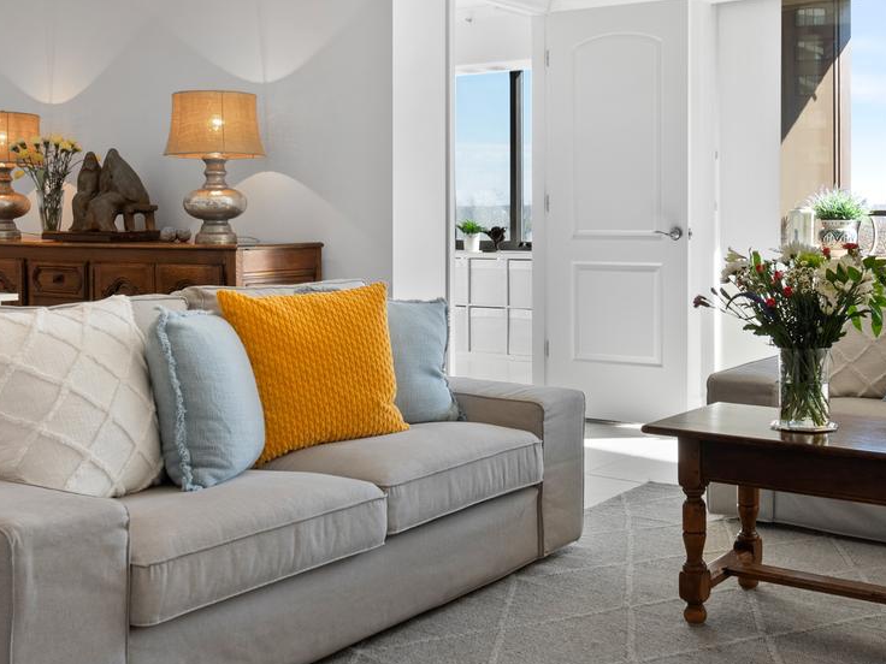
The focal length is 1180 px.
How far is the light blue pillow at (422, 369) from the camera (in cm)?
330.9
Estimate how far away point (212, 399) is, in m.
2.559
